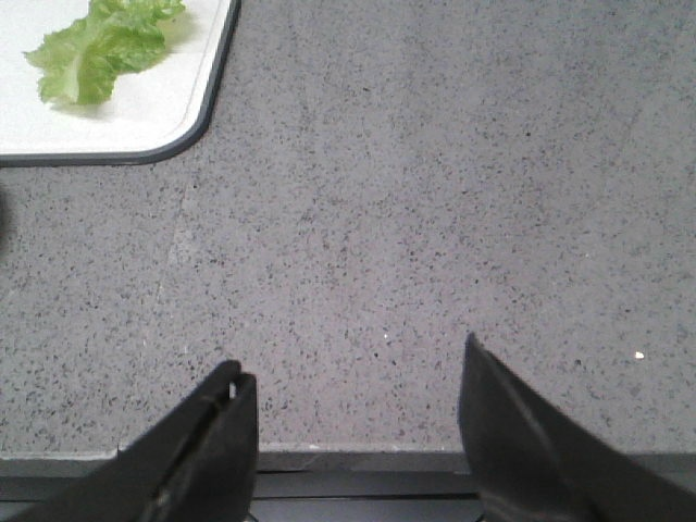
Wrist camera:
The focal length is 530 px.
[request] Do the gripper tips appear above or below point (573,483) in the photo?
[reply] Above.
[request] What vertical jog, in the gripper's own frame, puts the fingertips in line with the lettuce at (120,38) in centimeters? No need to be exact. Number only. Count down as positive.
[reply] -8
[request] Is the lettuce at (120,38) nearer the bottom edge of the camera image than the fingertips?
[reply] No.
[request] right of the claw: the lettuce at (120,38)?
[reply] No.
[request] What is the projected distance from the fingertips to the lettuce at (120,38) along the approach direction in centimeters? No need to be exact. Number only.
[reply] 37
